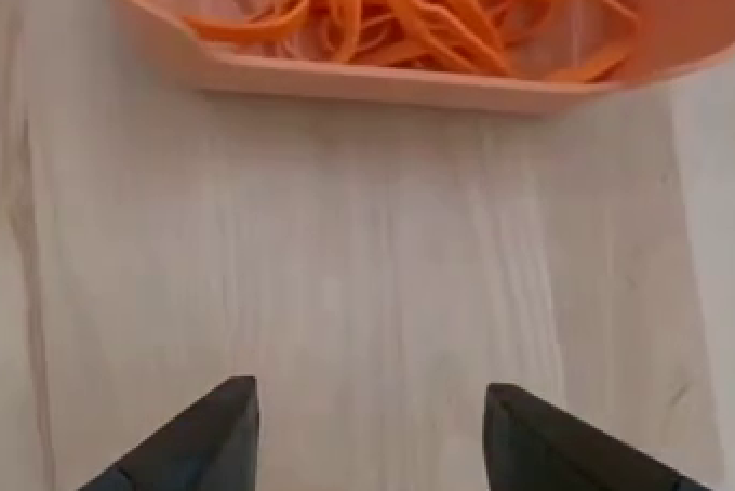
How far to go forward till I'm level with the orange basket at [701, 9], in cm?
Around 8.6 centimeters to go.

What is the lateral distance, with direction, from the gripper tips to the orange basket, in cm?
Something like 8.4 centimeters right.

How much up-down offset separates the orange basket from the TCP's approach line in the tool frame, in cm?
Just 5.9 centimeters up.

